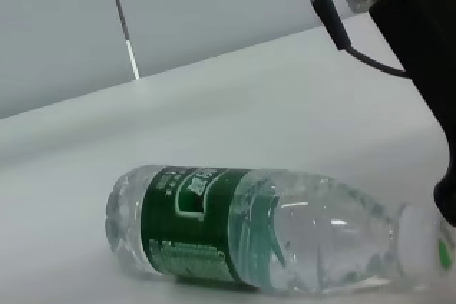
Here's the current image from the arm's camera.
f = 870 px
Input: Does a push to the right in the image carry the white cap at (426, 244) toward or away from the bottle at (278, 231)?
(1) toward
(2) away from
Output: 2
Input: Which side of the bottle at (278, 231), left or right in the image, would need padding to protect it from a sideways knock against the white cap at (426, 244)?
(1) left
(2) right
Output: 2
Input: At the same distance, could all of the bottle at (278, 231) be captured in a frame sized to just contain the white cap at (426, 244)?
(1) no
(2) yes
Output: 1
